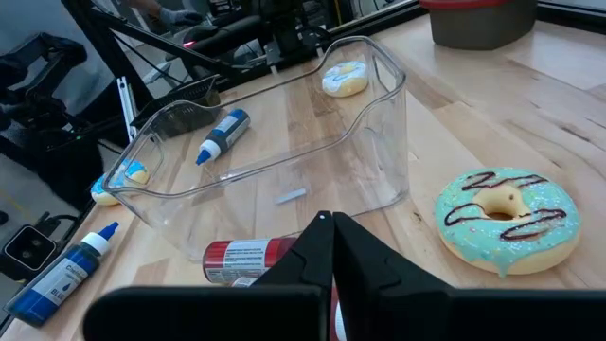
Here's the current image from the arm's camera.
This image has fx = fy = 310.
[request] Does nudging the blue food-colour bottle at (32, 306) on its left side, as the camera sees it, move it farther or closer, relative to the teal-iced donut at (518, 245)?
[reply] Closer
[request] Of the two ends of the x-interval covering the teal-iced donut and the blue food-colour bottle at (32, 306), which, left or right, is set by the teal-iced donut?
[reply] Right
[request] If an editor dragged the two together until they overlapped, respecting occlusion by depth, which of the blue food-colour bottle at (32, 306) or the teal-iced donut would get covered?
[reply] The blue food-colour bottle
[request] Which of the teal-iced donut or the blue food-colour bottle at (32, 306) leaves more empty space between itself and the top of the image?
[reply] The blue food-colour bottle
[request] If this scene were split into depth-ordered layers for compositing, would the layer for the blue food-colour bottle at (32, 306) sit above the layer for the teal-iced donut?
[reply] No
